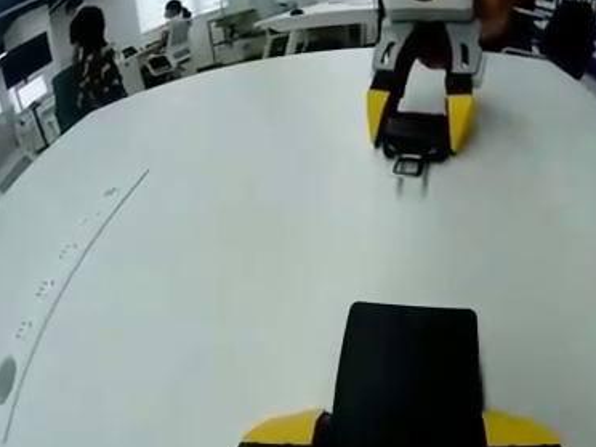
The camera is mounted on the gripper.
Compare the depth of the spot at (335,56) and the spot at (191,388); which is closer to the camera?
spot at (191,388)

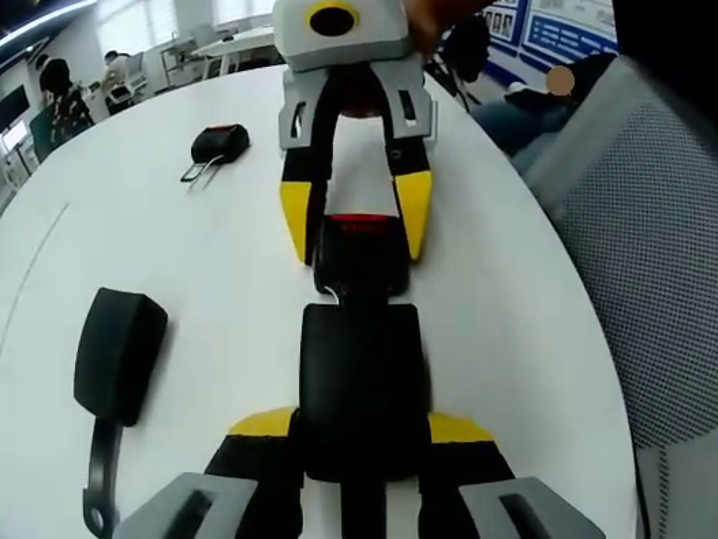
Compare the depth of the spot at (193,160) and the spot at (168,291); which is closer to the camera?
spot at (168,291)

